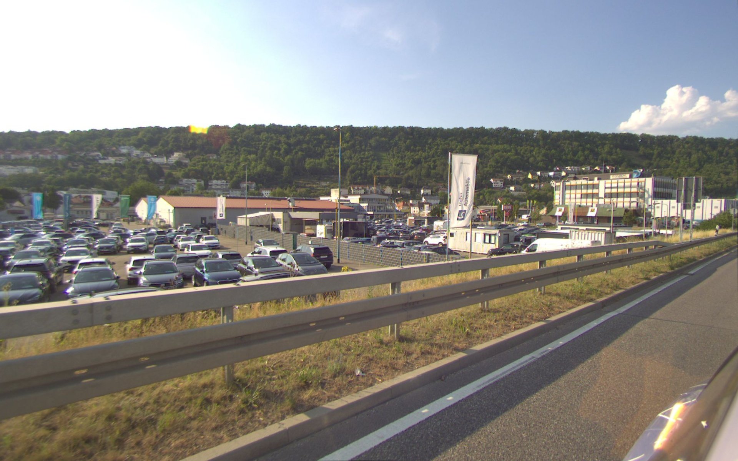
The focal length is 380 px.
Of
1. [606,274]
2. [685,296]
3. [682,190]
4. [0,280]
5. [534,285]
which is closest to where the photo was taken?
[534,285]

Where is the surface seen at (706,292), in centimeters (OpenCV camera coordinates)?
(722, 134, 804)

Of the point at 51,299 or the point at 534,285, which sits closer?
the point at 534,285

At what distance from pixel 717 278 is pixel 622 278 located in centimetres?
355

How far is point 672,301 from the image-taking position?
7131 mm

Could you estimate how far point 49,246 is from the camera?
36478 millimetres

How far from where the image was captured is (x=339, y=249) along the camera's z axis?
121ft

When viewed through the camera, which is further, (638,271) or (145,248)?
(145,248)

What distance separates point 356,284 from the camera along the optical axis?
2026 cm

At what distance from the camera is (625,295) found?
766 centimetres

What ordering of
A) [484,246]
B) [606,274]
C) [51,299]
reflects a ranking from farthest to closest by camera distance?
1. [484,246]
2. [51,299]
3. [606,274]

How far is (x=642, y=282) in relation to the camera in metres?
8.67

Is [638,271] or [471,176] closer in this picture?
[638,271]

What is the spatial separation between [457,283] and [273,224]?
55.5m

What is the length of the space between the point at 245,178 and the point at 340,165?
2450 cm

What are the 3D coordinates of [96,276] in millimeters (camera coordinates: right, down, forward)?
(-12783, 2300, 18239)

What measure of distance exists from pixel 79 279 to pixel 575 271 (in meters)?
19.6

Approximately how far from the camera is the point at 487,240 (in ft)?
137

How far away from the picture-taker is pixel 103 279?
16601mm

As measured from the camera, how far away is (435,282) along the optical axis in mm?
7405

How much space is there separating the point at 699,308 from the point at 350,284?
15.2m

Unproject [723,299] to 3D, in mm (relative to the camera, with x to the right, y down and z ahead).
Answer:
(6890, 1354, 7305)

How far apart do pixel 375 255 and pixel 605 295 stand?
25.5m
